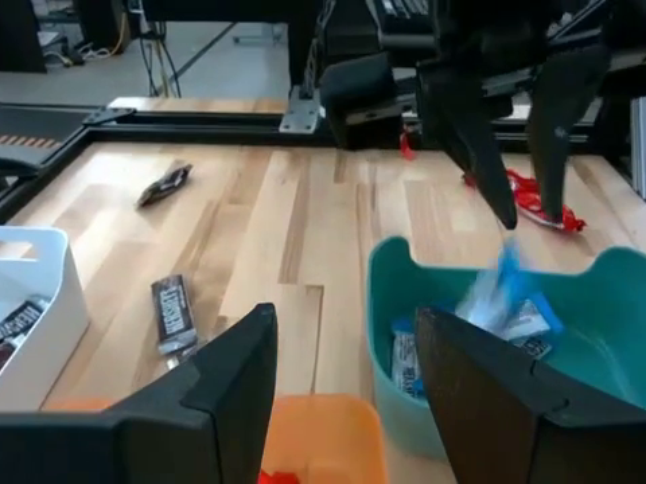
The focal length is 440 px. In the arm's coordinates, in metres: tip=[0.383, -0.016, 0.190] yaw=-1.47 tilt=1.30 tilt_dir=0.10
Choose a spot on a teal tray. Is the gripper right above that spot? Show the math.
Teal tray: pixel (627, 288)
Spot straight below the gripper: below the image
Error right in the image: about 0.219 m
Error up in the image: about 0.158 m
Image right, in the arm's axes = (cos(yaw), sin(yaw)) = (cos(-1.47), sin(-1.47)) = (0.101, -0.995)
Image up, in the arm's axes = (-sin(yaw), cos(yaw)) = (0.995, 0.101)
Move = error right * image right + error up * image up = 0.219 * (0.101, -0.995) + 0.158 * (0.995, 0.101) = (0.179, -0.202) m
Goal = tip + move = (0.383, -0.016) + (0.179, -0.202) = (0.562, -0.218) m
Distance to move = sqrt(0.179^2 + (-0.202)^2) = 0.270 m
Lined up (within 0.02 m)? 0.270 >= 0.02, so no
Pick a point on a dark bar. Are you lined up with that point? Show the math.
Dark bar: pixel (172, 316)
Spot straight below the gripper: below the image
Error right in the image: about -0.120 m
Error up in the image: about 0.176 m
Image right, in the arm's axes = (cos(yaw), sin(yaw)) = (cos(-1.47), sin(-1.47)) = (0.101, -0.995)
Image up, in the arm's axes = (-sin(yaw), cos(yaw)) = (0.995, 0.101)
Move = error right * image right + error up * image up = -0.120 * (0.101, -0.995) + 0.176 * (0.995, 0.101) = (0.163, 0.137) m
Goal = tip + move = (0.383, -0.016) + (0.163, 0.137) = (0.546, 0.121) m
Distance to move = sqrt(0.163^2 + 0.137^2) = 0.213 m
Lined up (within 0.02 m)? 0.213 >= 0.02, so no
